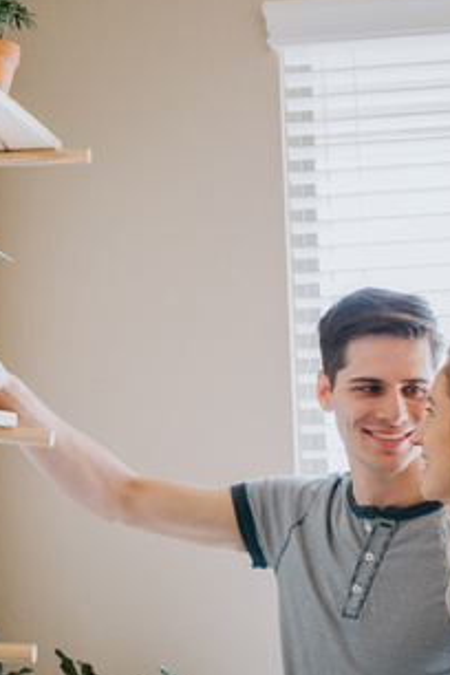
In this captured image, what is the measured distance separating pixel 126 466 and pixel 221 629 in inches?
14.8

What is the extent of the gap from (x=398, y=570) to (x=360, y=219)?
0.80 metres

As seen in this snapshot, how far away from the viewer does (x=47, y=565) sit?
7.27 feet

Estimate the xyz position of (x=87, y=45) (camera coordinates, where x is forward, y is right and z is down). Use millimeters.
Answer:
(2312, -280, -591)

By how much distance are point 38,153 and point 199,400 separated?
567mm

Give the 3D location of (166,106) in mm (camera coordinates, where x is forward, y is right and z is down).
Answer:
(2284, -117, -461)

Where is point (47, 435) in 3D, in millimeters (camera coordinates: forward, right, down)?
(1648, -261, 145)

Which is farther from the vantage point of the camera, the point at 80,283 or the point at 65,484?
the point at 80,283

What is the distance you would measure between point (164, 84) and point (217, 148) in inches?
6.7

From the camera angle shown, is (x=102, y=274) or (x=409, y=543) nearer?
(x=409, y=543)

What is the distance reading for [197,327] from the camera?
7.33 feet

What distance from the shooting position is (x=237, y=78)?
228 cm

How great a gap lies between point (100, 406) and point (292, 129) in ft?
2.21

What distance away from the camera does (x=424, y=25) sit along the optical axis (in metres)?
2.22

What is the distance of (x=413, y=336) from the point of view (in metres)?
1.79

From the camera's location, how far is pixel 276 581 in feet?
6.58

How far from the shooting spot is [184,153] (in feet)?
7.46

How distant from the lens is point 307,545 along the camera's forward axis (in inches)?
71.6

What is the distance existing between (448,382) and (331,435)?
32.4 inches

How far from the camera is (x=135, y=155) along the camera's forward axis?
228cm
